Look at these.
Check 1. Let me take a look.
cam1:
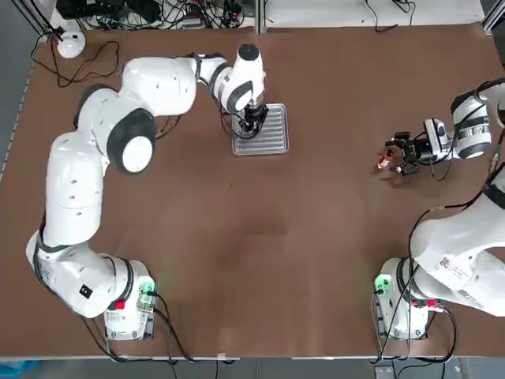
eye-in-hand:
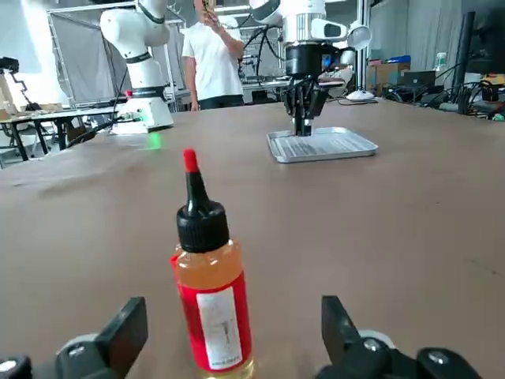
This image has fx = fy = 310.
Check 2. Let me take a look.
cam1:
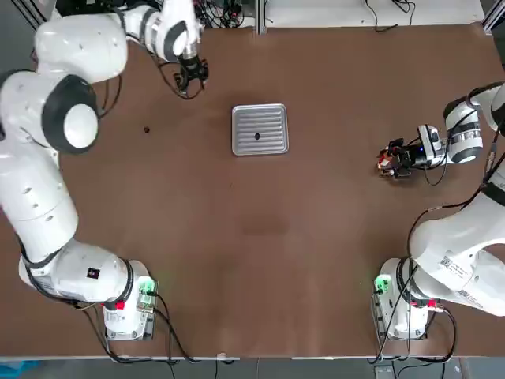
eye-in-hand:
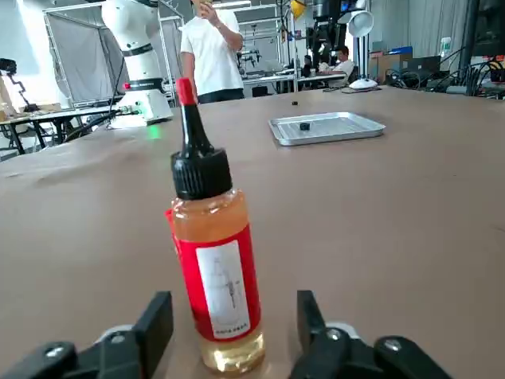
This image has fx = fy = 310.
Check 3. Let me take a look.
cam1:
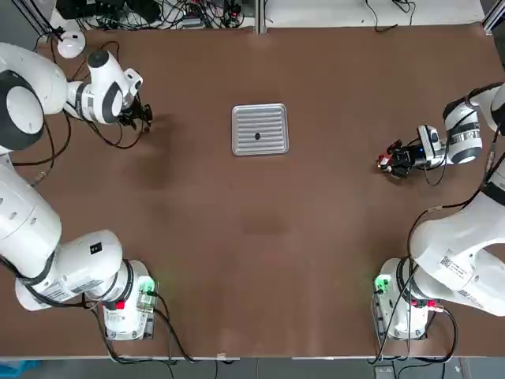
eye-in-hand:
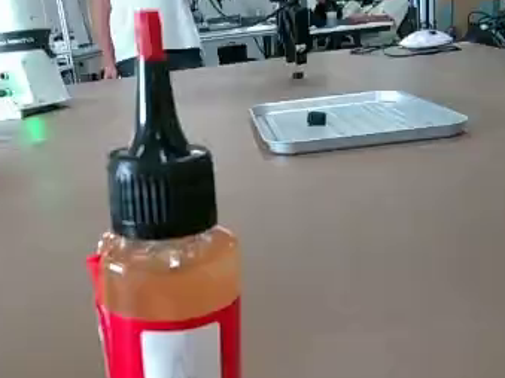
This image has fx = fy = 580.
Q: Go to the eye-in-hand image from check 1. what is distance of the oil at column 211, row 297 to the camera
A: ~13.4 centimetres
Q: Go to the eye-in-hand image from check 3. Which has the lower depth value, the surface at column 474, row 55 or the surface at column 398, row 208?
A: The surface at column 398, row 208
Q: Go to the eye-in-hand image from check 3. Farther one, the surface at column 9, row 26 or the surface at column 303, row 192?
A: The surface at column 9, row 26
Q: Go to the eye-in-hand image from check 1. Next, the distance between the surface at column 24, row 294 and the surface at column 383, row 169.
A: ~47.7 centimetres
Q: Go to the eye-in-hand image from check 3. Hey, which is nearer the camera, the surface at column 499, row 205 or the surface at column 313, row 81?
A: The surface at column 499, row 205
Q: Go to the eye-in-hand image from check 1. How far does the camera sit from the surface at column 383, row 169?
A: ~48.5 centimetres
